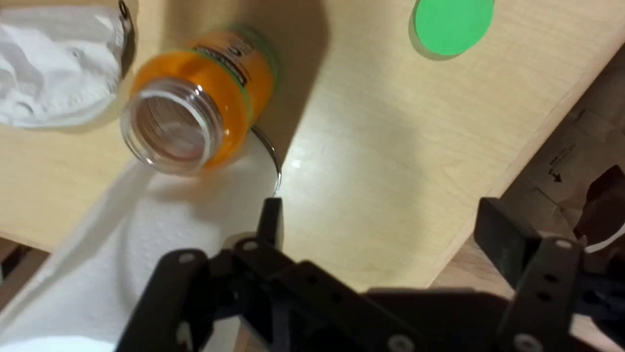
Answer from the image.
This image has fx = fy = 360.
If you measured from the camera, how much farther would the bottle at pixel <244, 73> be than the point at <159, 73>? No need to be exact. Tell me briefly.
Close to 2 inches.
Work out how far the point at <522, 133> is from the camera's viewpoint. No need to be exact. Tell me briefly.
Roughly 16 inches.
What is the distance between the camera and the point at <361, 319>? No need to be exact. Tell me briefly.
About 3 inches from the camera.
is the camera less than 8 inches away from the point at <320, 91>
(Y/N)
N
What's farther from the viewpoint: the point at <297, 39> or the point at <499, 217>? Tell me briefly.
The point at <297, 39>, I'd say.
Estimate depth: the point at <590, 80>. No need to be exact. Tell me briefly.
Roughly 15 inches from the viewpoint.
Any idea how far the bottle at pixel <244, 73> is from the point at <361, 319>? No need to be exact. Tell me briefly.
9 inches
